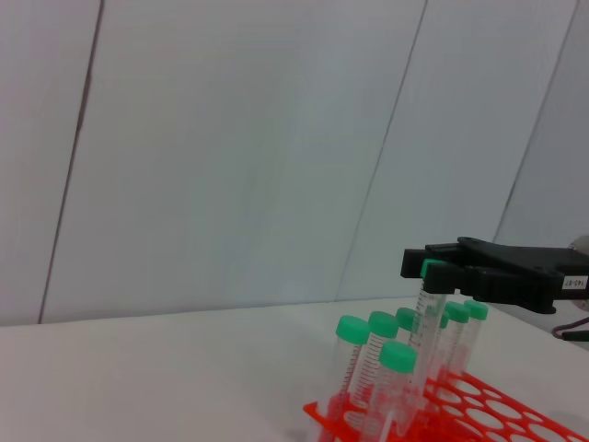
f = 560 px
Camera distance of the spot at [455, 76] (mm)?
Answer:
759mm
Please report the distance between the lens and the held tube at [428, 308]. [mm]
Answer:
385mm
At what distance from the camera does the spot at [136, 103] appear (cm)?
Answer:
50cm
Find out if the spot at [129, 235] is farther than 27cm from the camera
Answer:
yes
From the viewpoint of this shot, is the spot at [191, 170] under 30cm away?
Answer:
no
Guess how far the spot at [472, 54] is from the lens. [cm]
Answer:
77cm
